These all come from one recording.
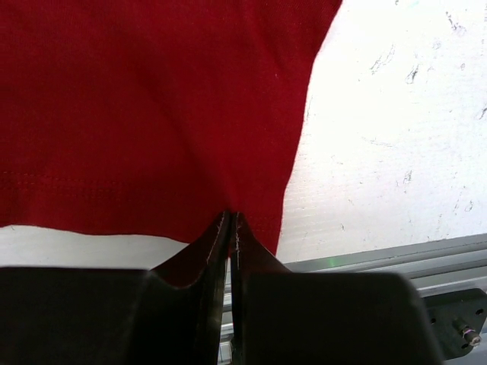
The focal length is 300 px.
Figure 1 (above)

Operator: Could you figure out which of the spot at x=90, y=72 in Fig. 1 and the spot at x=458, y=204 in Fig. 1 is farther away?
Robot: The spot at x=458, y=204 in Fig. 1
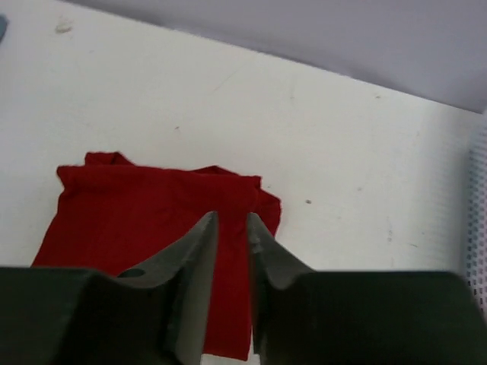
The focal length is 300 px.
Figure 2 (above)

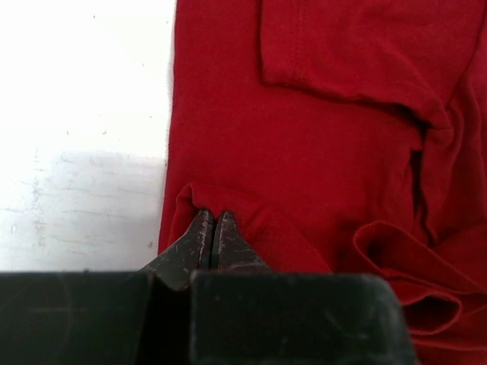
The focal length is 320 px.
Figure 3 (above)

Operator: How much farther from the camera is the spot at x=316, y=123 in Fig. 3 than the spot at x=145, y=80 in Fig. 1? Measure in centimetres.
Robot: 5.5cm
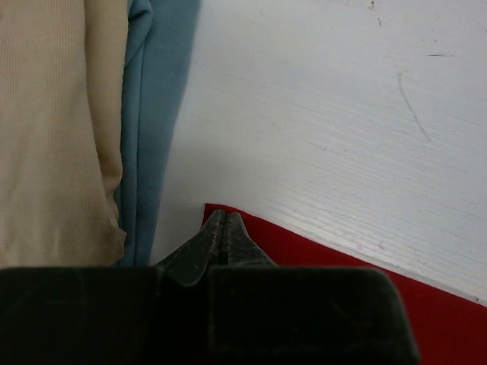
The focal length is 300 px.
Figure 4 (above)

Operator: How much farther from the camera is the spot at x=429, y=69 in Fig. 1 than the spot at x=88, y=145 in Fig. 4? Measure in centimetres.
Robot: 4.4cm
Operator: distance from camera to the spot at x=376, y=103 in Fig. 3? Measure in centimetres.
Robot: 18.5cm
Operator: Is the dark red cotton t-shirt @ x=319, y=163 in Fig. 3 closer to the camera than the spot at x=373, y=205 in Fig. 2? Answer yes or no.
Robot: Yes
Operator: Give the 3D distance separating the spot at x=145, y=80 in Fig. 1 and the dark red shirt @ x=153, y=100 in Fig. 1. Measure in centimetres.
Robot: 0.8cm
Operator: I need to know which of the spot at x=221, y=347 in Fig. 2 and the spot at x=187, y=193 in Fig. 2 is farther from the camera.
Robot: The spot at x=187, y=193 in Fig. 2
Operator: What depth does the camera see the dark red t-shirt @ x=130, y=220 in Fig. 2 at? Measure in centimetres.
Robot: 36.4cm
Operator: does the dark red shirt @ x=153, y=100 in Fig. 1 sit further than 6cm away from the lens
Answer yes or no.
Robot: Yes
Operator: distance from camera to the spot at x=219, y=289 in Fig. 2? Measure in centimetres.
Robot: 34.0cm
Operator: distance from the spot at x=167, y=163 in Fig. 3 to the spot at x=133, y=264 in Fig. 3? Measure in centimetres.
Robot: 5.4cm
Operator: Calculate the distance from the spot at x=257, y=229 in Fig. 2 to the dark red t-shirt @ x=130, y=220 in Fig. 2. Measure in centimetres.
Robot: 28.2cm
